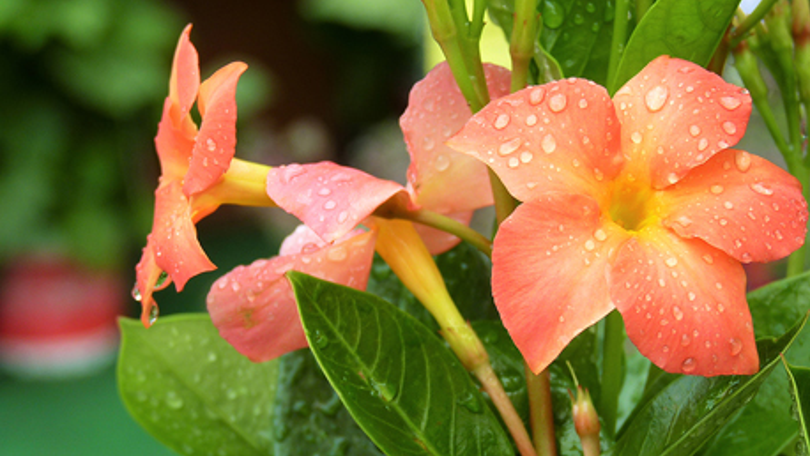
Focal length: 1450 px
What distance is there between the pointed leaf @ [414, 403] and the open orange bloom @ [635, 216]?
Answer:
5.9 cm.
Looking at the open orange bloom @ [635, 216], how wide is it?
Answer:
6.6 cm.
Give the depth of the flower petal @ [552, 273] relative to the camera.
Answer:
27.0 cm.
The open orange bloom @ [635, 216] — depth?
Answer:
29.5 cm.
